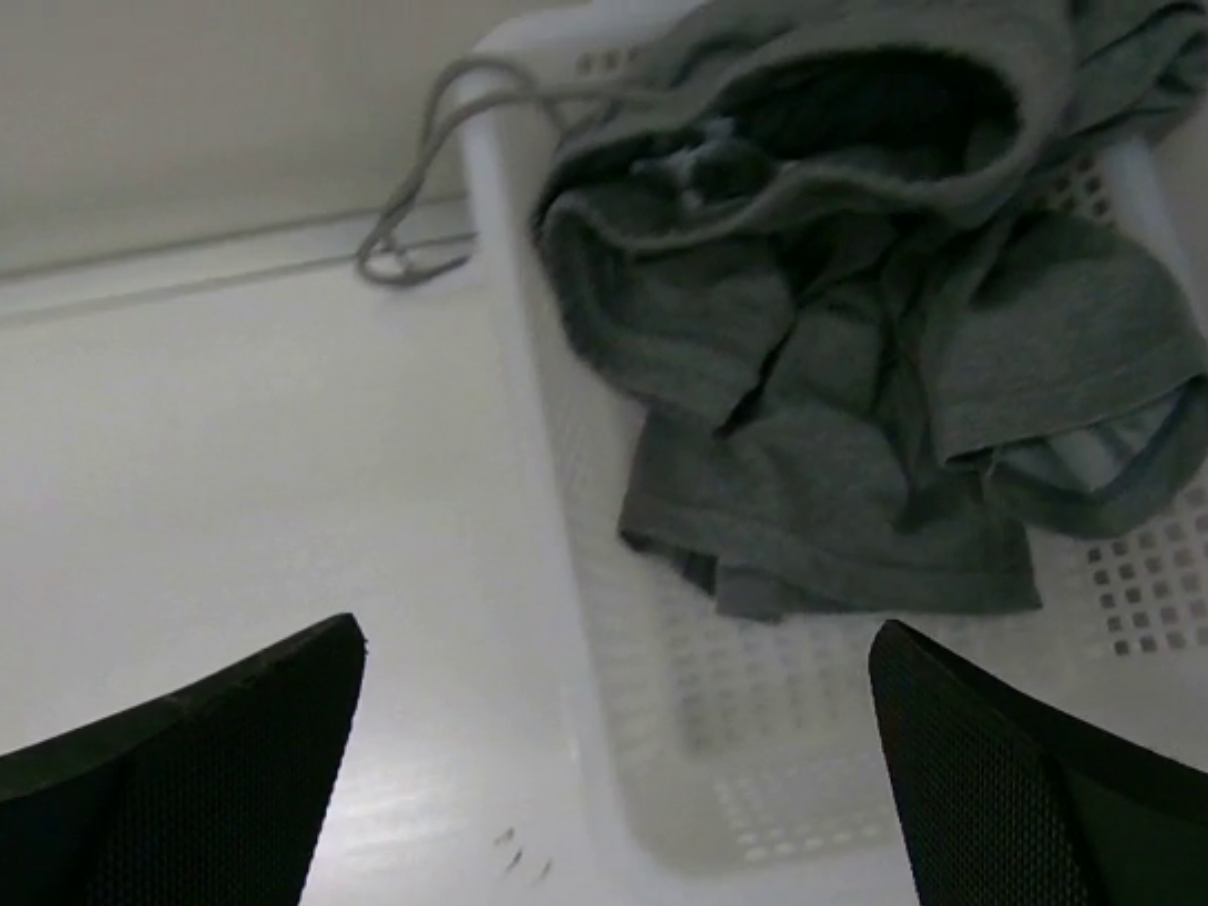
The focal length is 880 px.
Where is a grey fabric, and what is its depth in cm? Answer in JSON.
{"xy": [891, 367], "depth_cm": 40.9}
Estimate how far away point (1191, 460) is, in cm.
33.1
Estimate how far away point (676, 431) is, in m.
0.403
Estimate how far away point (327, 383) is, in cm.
43.6
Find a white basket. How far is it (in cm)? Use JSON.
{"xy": [729, 745], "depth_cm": 40.3}
